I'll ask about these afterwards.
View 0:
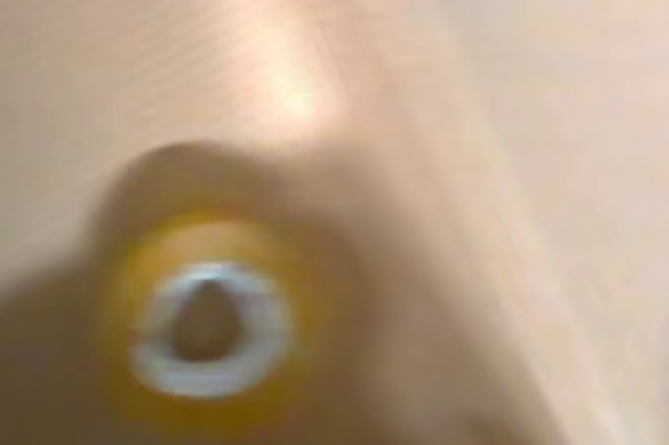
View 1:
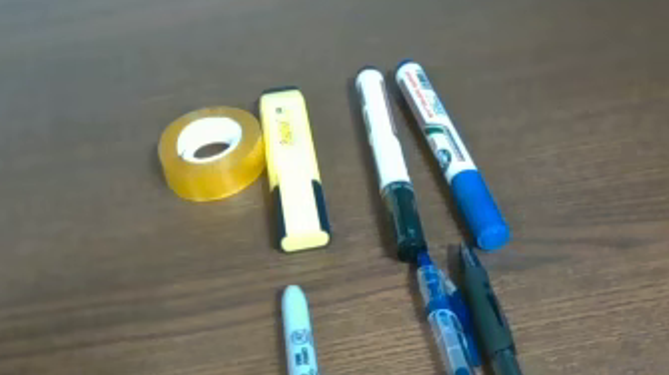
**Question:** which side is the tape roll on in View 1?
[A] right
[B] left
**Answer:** B

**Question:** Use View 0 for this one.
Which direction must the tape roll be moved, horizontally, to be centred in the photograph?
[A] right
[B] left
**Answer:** A

